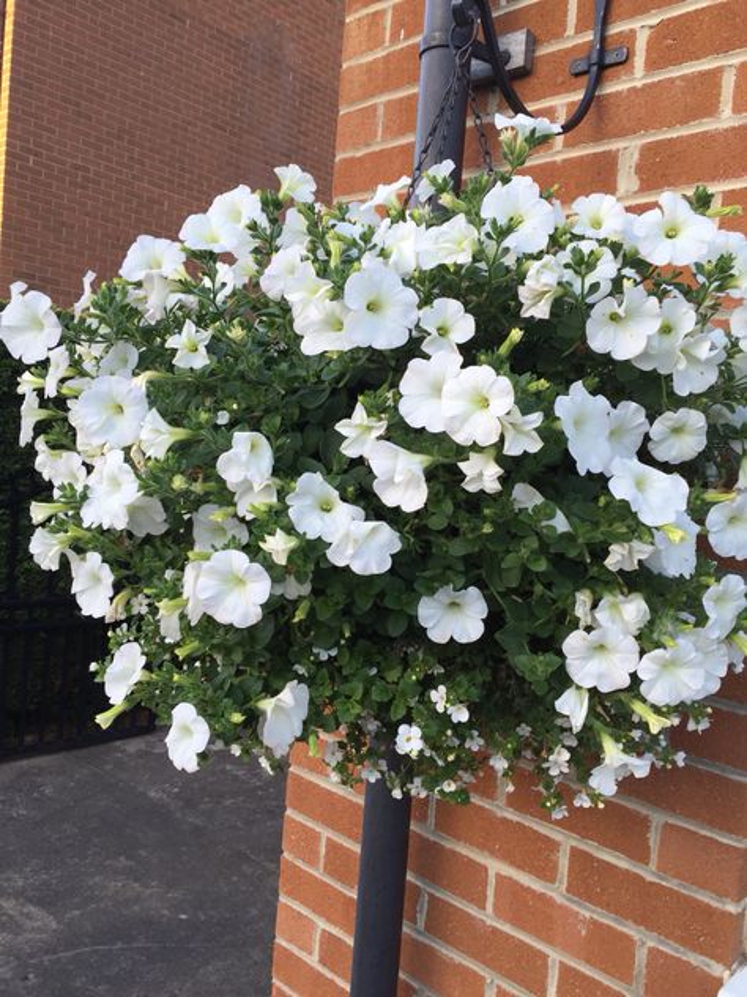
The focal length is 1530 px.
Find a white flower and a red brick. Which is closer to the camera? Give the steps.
White flower: at (379, 308), depth ≈ 127.5 cm
Red brick: at (654, 906), depth ≈ 157.1 cm
Depths: 127.5 < 157.1
Closer to the camera: white flower
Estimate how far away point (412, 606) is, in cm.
130.6
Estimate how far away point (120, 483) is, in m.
1.32
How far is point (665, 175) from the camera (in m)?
1.59
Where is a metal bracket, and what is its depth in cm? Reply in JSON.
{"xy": [509, 54], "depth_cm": 170.5}
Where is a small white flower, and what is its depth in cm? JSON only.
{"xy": [453, 614], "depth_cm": 130.0}
